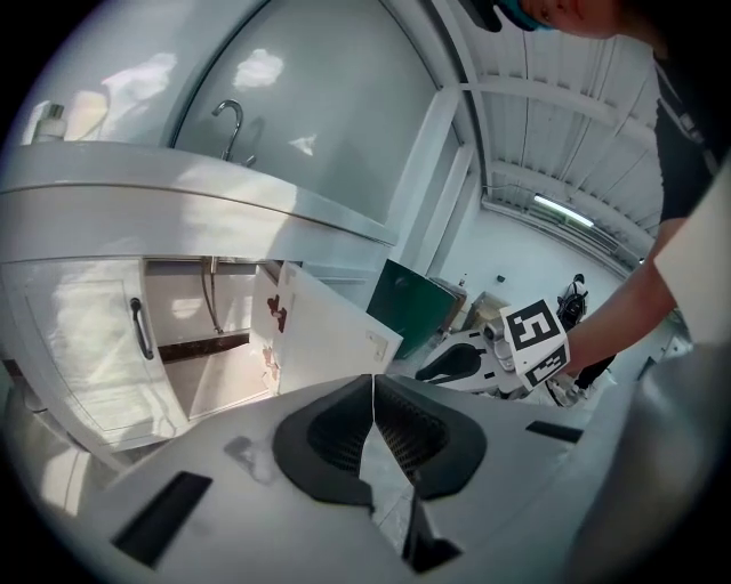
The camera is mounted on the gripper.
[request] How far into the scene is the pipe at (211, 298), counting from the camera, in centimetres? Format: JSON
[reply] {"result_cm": 52.3}
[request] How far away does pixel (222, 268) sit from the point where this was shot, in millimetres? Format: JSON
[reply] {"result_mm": 563}
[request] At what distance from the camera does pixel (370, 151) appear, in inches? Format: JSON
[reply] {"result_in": 38.7}
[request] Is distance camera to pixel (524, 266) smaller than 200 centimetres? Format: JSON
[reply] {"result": false}
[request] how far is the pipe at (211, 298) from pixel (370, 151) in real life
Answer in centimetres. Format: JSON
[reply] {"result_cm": 124.9}
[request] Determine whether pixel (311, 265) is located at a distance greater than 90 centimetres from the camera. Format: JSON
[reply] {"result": false}
